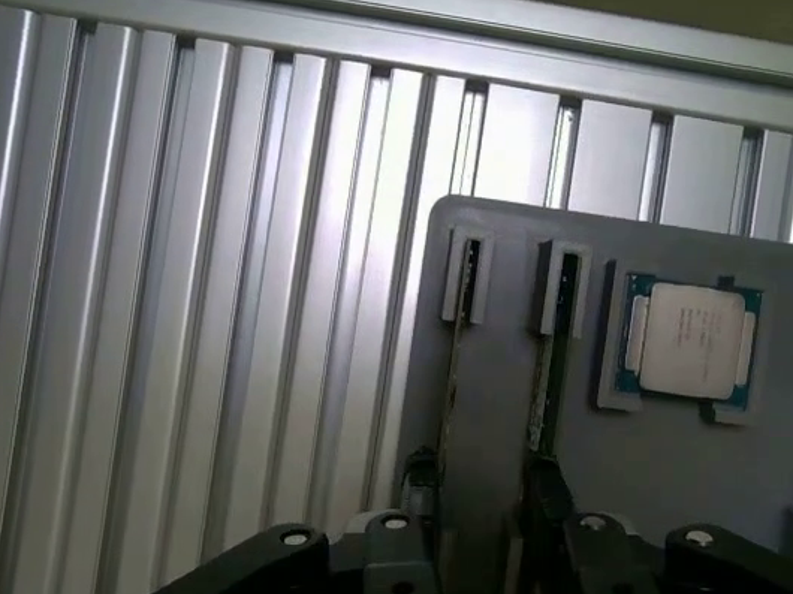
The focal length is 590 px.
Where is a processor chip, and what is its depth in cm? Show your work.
Pixel: (689, 334)
Opposite edges: (625, 331), (752, 348)
Size in pixels = √((752 - 625)² + (348 - 331)²) = 128 px
True size ≈ 5.1 cm
Distance from the camera = focal length · true size / size in pixels = 590 · 5.1 / 128 = 23.5 cm
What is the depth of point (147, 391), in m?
0.237
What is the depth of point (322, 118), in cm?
24.2
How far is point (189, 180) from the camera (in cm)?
23.9
